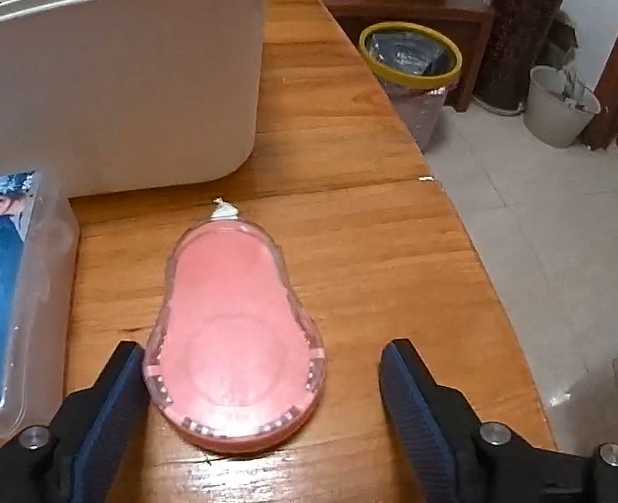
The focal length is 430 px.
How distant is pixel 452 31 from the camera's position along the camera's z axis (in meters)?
1.043

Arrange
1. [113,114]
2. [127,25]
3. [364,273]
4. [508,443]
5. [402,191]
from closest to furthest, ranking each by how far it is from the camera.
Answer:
[508,443] → [127,25] → [113,114] → [364,273] → [402,191]

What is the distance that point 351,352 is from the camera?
128 mm

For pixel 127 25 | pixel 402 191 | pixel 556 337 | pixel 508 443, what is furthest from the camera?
pixel 556 337

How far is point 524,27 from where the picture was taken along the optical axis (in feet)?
3.454

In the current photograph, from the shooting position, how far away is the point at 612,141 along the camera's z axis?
131.9 cm

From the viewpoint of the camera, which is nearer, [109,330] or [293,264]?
[109,330]

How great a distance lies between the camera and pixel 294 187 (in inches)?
6.53

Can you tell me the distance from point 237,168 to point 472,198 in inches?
40.20

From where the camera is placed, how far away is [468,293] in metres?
0.143

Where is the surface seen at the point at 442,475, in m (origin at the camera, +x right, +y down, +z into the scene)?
(0.026, 0.043, 0.074)

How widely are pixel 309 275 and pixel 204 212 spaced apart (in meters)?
0.045

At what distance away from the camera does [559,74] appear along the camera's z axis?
120.5 centimetres

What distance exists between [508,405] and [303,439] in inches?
2.52

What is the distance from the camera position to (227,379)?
0.104 metres

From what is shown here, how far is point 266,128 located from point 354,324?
99 millimetres

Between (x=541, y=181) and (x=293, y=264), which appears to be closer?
(x=293, y=264)

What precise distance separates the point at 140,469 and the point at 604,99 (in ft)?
5.103

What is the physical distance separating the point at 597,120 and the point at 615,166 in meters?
0.189

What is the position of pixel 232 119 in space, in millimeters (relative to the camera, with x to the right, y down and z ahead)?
(-24, -43, 136)

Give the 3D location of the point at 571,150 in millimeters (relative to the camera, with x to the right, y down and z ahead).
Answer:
(894, -326, 1251)

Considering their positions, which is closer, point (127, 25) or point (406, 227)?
point (127, 25)

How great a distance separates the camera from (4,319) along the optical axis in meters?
0.087
